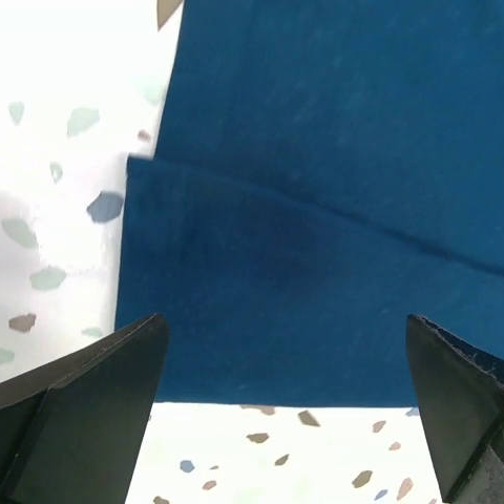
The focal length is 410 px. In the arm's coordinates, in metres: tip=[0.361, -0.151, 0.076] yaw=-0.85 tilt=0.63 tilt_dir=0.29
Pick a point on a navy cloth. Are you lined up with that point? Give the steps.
Navy cloth: at (371, 163)
Going straight down, the gripper lands at: (254, 272)
Gap right in the picture ≈ 0.060 m
Gap up in the picture ≈ 0.052 m
Picture right, in the arm's axes = (cos(yaw), sin(yaw)) = (cos(-0.85), sin(-0.85)) = (0.660, -0.751)
Picture up, in the arm's axes = (-sin(yaw), cos(yaw)) = (0.751, 0.660)
Move = gap right × picture right + gap up × picture up = 0.060 × (0.660, -0.751) + 0.052 × (0.751, 0.660) = (0.079, -0.011) m
New position = tip + move = (0.361, -0.151) + (0.079, -0.011) = (0.440, -0.162) m
Length of the move = √(0.079² + (-0.011)²) = 0.080 m
Lined up (within 0.02 m)? 0.080 ≥ 0.02, so no
